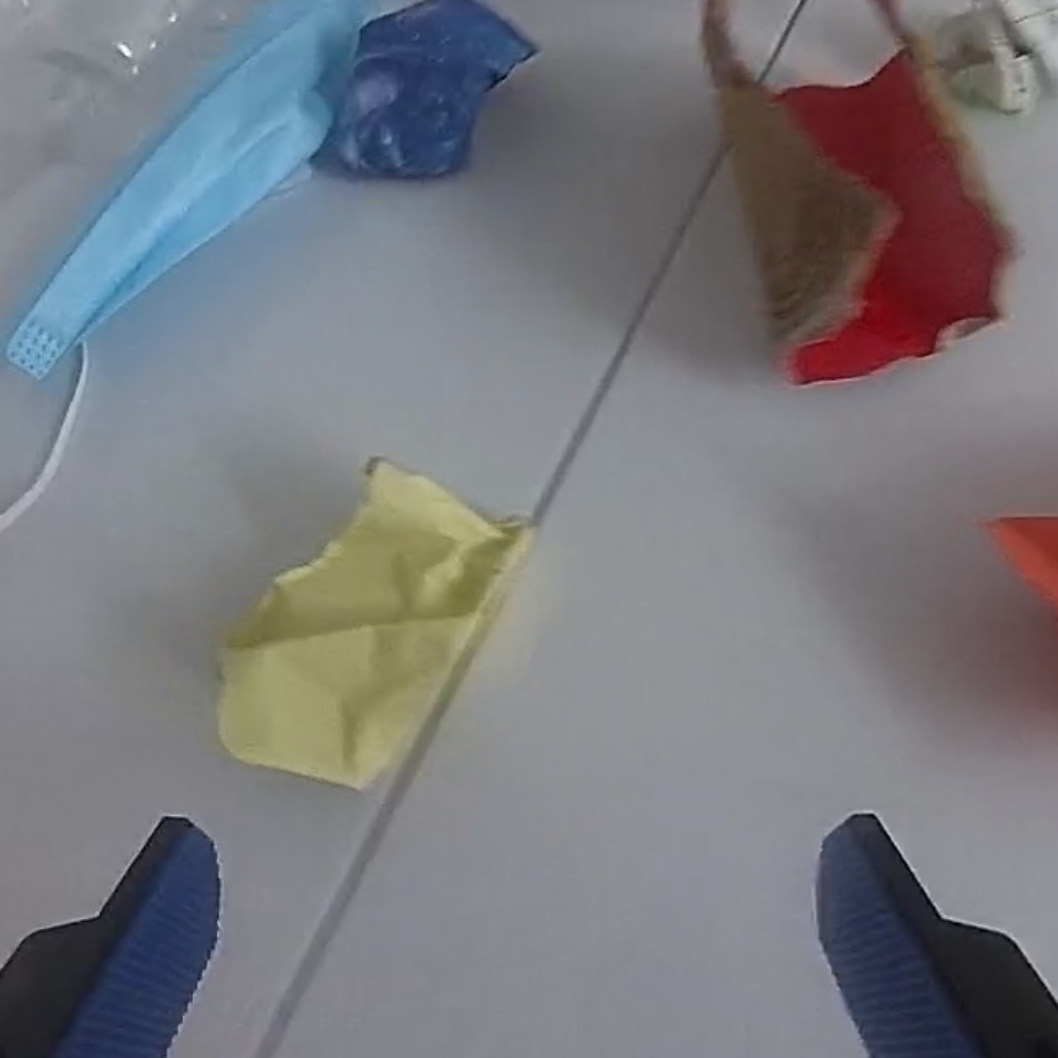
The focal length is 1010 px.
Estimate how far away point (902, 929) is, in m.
0.09
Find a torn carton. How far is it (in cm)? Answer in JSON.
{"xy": [859, 217], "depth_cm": 15.2}
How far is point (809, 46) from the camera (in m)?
0.24
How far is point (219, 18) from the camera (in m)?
0.29
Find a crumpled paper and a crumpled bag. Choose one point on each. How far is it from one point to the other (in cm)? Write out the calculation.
Crumpled paper: pixel (360, 645), depth: about 17.0 cm
Crumpled bag: pixel (418, 82), depth: about 21.8 cm
Offset in the image plane: about 12.9 cm
Depth offset = 21.8 - 17.0 = 4.8 cm
Distance = sqrt(offset in the image plane^2 + depth offset^2) = sqrt(12.9^2 + 4.8^2) = 13.8 cm
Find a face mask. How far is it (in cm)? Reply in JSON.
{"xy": [206, 154], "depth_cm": 21.6}
